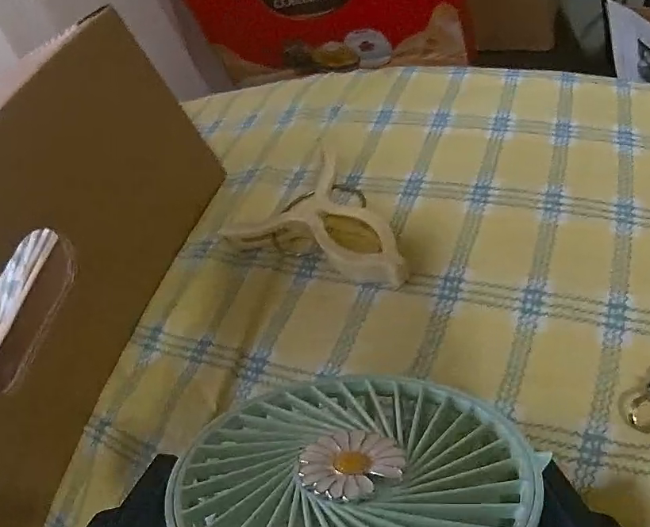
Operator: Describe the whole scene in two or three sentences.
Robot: A table is covered with a yellow cloth with a blue check pattern, and a cream claw-style hair clip lies on it. A brown cardboard box with a cut-out handle stands on the left, and a round mint-green grille with a daisy at its centre, which looks like a small fan, is at the bottom. Red packaging is visible at the back, and part of a small gold-coloured metal item shows at the right edge.
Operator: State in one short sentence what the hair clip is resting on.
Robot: The hair clip is on the yellow and blue checked tablecloth.
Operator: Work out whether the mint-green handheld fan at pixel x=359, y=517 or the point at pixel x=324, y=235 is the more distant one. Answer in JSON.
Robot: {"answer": "point at pixel x=324, y=235"}
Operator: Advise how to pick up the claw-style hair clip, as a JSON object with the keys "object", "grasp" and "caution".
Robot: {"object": "cream claw-style hair clip", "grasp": "close the gripper gently around the body of the clip and lift straight up", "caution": "avoid squeezing hard, since the clip could spring or crack, and avoid pinching the tablecloth"}
